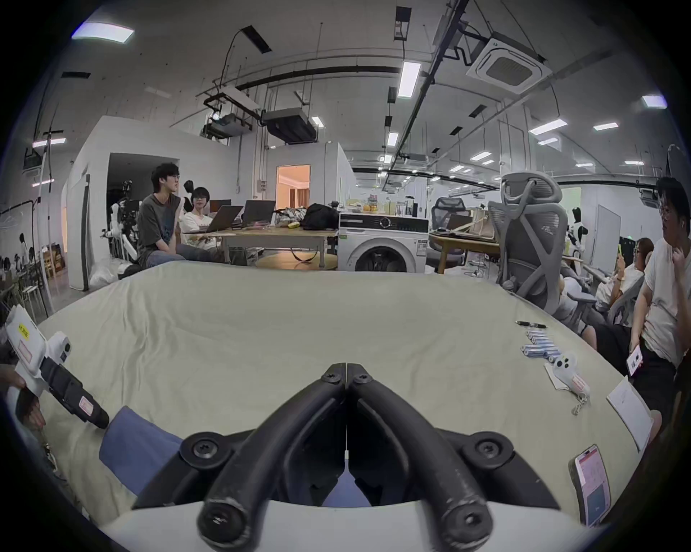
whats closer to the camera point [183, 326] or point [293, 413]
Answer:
Point [293, 413]
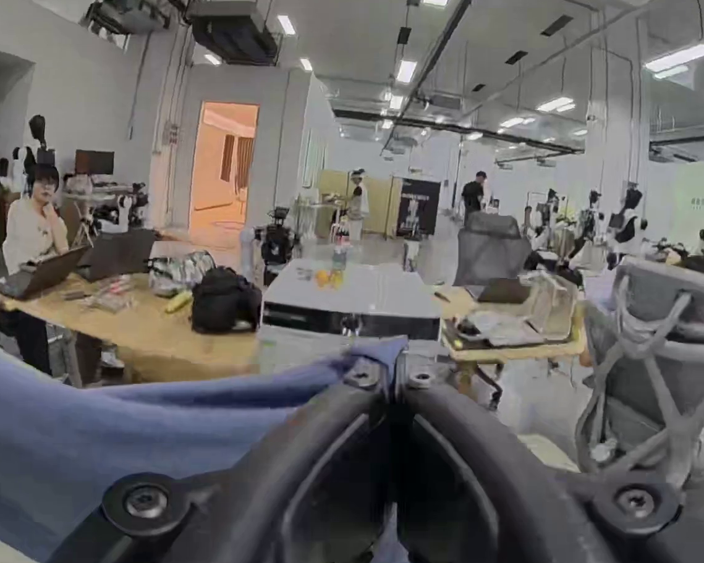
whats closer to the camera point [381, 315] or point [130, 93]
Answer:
Point [381, 315]
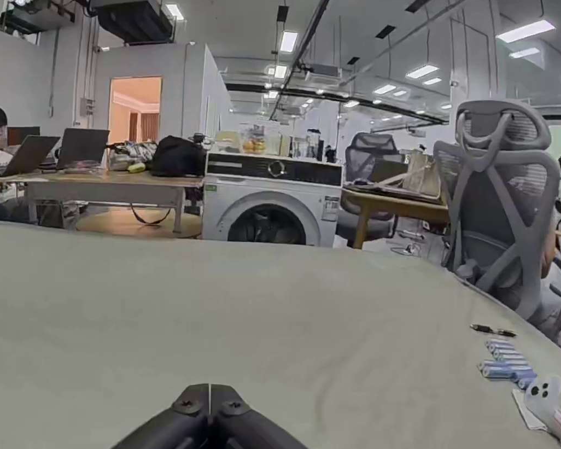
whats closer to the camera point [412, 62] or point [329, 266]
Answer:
Point [329, 266]
